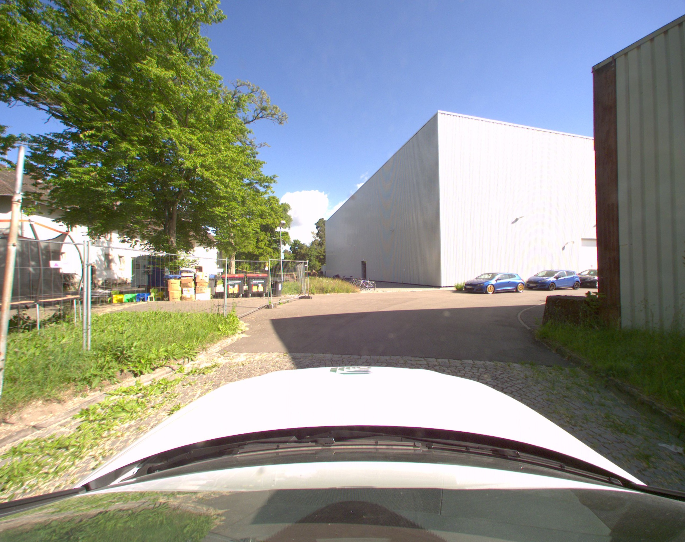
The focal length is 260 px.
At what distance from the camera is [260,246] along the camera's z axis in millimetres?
50012

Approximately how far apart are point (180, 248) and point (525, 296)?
20905 mm

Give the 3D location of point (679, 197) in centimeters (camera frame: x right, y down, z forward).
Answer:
(564, -121, 436)

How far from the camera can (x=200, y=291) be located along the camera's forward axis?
47.1ft

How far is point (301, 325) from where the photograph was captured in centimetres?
726

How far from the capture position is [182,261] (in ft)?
50.1

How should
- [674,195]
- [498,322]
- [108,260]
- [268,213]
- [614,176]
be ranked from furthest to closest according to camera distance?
[108,260] > [268,213] > [498,322] > [614,176] > [674,195]

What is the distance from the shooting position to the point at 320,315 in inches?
343

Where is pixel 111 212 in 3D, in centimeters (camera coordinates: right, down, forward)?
(-1438, -341, 1567)

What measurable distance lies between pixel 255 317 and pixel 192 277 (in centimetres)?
797

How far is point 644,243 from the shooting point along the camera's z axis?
4786 millimetres

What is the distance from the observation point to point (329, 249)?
64.4 m

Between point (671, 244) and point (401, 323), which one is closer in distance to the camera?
point (671, 244)

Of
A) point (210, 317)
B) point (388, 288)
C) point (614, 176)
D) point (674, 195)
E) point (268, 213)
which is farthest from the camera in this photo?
point (388, 288)

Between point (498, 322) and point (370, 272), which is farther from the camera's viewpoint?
point (370, 272)

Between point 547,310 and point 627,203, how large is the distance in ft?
8.49

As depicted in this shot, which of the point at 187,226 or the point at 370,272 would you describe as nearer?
the point at 187,226

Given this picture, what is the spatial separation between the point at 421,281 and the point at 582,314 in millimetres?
18660

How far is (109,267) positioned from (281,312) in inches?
1354

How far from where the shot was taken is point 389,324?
7042 mm

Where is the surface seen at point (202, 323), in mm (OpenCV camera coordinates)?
(-3533, 1303, 6273)

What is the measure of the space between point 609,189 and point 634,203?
61cm

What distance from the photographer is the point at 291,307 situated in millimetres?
10552
